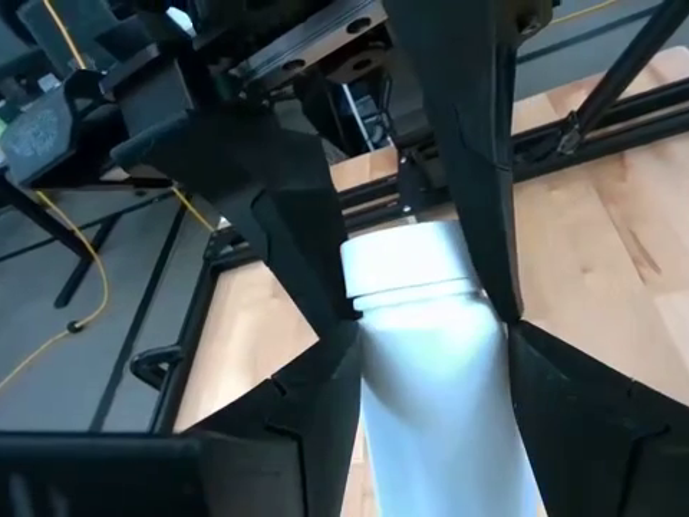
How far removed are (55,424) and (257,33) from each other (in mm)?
2637

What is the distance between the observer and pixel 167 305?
2.55 m

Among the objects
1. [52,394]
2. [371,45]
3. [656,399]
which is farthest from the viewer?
[52,394]

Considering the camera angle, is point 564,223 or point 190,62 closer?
point 190,62

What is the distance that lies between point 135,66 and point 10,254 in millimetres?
4716

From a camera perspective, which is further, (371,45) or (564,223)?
(564,223)

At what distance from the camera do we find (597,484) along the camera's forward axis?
2.44 inches

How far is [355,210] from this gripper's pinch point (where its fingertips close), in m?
0.58

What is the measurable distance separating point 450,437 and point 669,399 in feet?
0.16

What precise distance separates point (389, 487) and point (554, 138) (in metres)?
0.58

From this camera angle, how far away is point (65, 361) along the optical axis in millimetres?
2570

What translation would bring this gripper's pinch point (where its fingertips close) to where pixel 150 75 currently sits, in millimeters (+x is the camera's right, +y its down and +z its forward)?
(-69, -68, 16)

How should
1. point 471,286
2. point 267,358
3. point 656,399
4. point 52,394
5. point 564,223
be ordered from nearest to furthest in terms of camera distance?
point 656,399 → point 471,286 → point 564,223 → point 267,358 → point 52,394

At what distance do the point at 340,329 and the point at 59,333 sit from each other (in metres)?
3.19

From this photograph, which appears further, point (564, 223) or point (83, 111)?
point (564, 223)

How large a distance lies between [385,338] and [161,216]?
3491 millimetres

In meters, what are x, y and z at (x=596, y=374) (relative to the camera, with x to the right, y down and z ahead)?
(0.042, 0.019, 0.073)

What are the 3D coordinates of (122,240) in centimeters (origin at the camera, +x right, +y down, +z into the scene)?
(-152.3, -12.3, 332.2)

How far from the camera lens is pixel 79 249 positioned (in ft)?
11.01

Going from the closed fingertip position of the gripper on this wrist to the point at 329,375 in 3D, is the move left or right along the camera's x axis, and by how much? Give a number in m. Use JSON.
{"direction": "left", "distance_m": 0.021}

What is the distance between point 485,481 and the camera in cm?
10.0

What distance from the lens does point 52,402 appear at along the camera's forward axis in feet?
7.76

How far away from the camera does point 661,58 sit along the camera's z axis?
0.63 m

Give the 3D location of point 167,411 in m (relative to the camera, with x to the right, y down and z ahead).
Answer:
(-0.212, 0.184, 0.572)

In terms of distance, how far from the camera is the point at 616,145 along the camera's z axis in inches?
21.56

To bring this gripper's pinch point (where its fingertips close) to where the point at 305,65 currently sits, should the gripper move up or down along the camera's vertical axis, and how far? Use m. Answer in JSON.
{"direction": "up", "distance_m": 0.072}

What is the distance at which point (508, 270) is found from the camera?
0.331 ft
